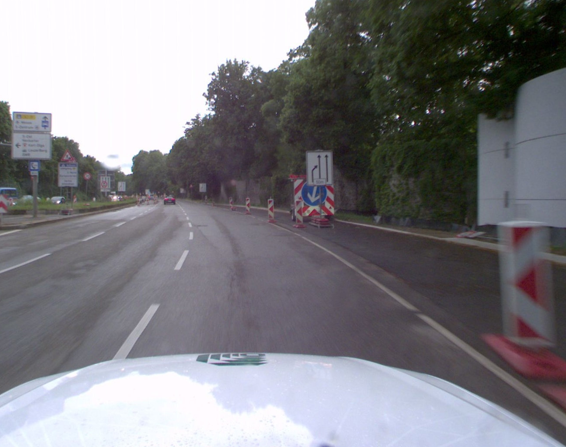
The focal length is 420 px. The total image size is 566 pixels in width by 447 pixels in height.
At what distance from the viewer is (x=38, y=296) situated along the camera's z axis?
18.9ft

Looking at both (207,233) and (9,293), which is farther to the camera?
(207,233)

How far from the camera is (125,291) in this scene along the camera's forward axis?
254 inches

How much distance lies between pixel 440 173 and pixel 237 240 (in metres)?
11.5

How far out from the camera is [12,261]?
8.78 metres

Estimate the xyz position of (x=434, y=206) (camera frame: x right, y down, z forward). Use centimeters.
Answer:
(700, -89, 2128)

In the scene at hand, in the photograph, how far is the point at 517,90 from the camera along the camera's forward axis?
12.4m

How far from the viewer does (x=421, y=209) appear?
70.6 feet

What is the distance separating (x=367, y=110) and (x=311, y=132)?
3.77m

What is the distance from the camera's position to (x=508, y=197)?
543 inches

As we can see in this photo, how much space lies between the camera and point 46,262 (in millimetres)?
8713

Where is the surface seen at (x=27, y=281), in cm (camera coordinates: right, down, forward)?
(-443, 100, 683)

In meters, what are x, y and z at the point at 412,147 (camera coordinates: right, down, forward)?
(6.12, -3.70, 21.32)

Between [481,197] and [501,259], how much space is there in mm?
12050

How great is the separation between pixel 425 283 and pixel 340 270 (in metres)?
1.66

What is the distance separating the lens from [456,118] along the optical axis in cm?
2463

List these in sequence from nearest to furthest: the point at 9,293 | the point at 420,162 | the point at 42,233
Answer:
the point at 9,293 → the point at 42,233 → the point at 420,162

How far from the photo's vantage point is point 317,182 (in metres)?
20.0

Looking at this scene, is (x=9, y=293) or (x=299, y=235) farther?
(x=299, y=235)

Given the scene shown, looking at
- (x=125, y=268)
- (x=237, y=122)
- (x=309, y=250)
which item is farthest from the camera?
(x=237, y=122)

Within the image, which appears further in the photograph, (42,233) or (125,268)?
(42,233)

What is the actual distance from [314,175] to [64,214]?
1680 centimetres

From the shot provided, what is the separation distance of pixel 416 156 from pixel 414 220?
3042 mm
